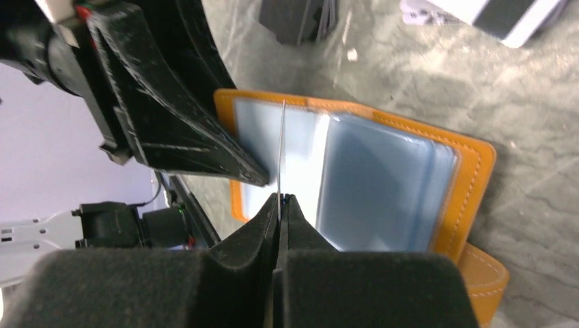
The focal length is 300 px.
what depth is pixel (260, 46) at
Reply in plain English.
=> Pixel (260, 46) appears at a camera distance of 9.1 in.
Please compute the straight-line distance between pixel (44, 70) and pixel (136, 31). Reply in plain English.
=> From pixel (44, 70) to pixel (136, 31) it is 3.5 in.
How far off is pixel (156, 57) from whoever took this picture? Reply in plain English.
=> The camera is separated from pixel (156, 57) by 5.8 in.
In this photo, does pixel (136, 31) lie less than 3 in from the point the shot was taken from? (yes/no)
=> no
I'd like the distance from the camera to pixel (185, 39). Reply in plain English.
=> Looking through the camera, pixel (185, 39) is about 6.7 in away.
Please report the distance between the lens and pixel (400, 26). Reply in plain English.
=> The distance between the lens and pixel (400, 26) is 5.2 in.
